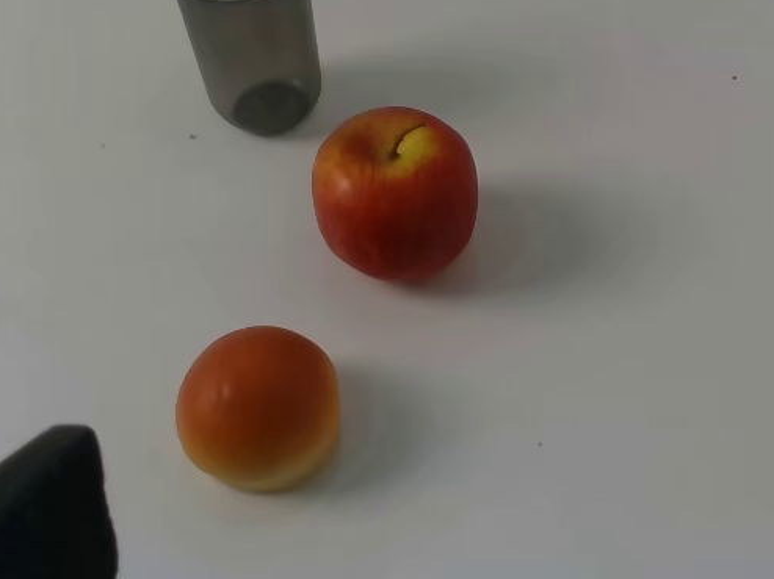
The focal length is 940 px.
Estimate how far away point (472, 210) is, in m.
0.436
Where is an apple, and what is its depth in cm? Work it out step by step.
Pixel: (394, 193)
Opposite edges: (395, 107), (395, 282)
Size in pixels = 282 - 107 = 175 px
Actual size: about 8.2 cm
Distance from the camera = focal length * actual size / size in pixels = 940 * 8.2 / 175 = 44.0 cm
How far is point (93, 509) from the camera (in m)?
0.114
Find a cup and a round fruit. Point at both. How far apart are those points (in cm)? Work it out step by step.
Cup: at (248, 22), depth: about 46.7 cm
Round fruit: at (257, 406), depth: about 36.2 cm
Gap across the image: about 16.9 cm
Depth gap = 46.7 - 36.2 = 10.5 cm
Straight-line distance = sqrt(gap across the image^2 + depth gap^2) = sqrt(16.9^2 + 10.5^2) = 19.9 cm
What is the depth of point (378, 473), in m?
0.394
